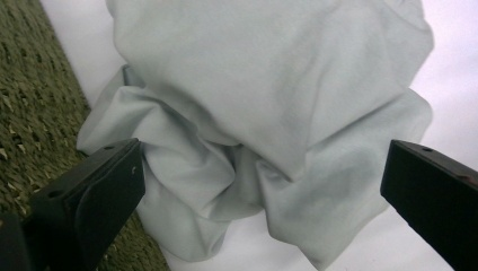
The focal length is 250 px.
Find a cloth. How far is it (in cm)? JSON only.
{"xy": [271, 85], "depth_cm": 12.2}
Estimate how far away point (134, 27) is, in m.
0.14
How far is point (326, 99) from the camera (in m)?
0.12
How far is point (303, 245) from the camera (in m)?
0.14
